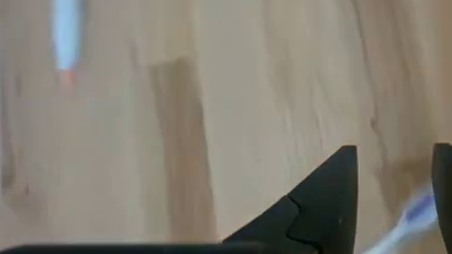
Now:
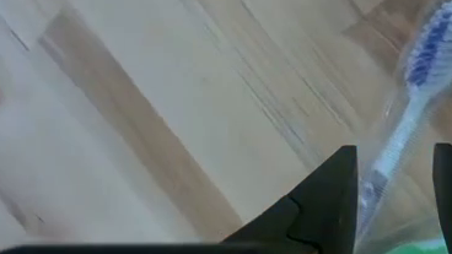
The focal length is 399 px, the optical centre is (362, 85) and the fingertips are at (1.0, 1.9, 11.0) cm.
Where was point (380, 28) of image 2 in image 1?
[394, 178]
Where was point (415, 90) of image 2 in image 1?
[405, 222]
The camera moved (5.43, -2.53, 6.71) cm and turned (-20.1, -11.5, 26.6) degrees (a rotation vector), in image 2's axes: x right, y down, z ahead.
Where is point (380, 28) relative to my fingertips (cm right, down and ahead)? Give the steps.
In image 1: (394, 178)
Lens distortion: small
Corrected for the turn = (394, 178) rotated by (20.1, 11.5, -26.6) degrees = (481, -2)
Disparity in x = 481 - 380 = 101 px
Pixels from centre = 481 - 362 = 119 px
Depth = (focal length × move right - pixels from centre × move ahead) / disparity = (399 × 5.43 - 119 × 6.71) / 101 = (2166.57 - 798.49) / 101 = 1368.08 / 101 = 13.5 cm
Right of the camera = (x - centre x) × depth / focal length = (380 - 362) × 13.5 / 399 = 0.6 cm
Down from the camera = (y - centre y) × depth / focal length = (28 - 85) × 13.5 / 399 = -1.9 cm
Offset = (right, down, depth) - fingertips = (0.6, -1.9, 13.5) - (1.0, 1.9, 11.0) = (-0.4, -3.8, 2.5) cm
Is that point where the fingertips would close? no
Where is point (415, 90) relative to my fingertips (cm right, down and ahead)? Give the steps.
In image 1: (405, 222)
Lens distortion: small
Corrected for the turn = (405, 222) rotated by (20.1, 11.5, -26.6) degrees = (509, 32)
Disparity in x = 509 - 415 = 94 px
Pixels from centre = 509 - 362 = 147 px
Depth = (focal length × move right - pixels from centre × move ahead) / disparity = (399 × 5.43 - 147 × 6.71) / 94 = (2166.57 - 986.37) / 94 = 1180.2 / 94 = 12.6 cm
Right of the camera = (x - centre x) × depth / focal length = (415 - 362) × 12.6 / 399 = 1.7 cm
Down from the camera = (y - centre y) × depth / focal length = (90 - 85) × 12.6 / 399 = 0.2 cm
Offset = (right, down, depth) - fingertips = (1.7, 0.2, 12.6) - (1.0, 1.9, 11.0) = (0.7, -1.7, 1.6) cm
Is that point where the fingertips would close? no
